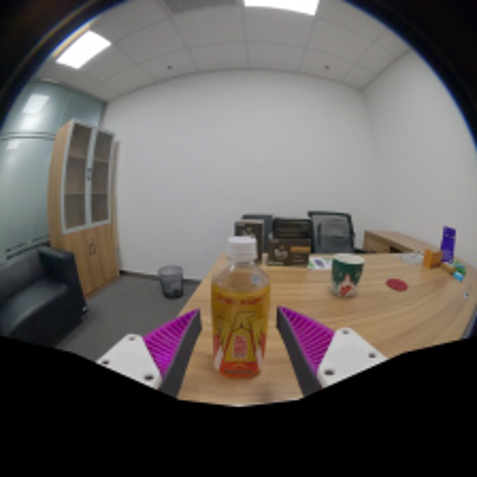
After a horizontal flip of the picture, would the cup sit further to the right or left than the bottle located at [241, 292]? Left.
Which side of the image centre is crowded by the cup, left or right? Right.
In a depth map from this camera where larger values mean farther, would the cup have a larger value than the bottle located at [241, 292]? Yes.
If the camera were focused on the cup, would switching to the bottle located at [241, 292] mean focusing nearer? Yes.
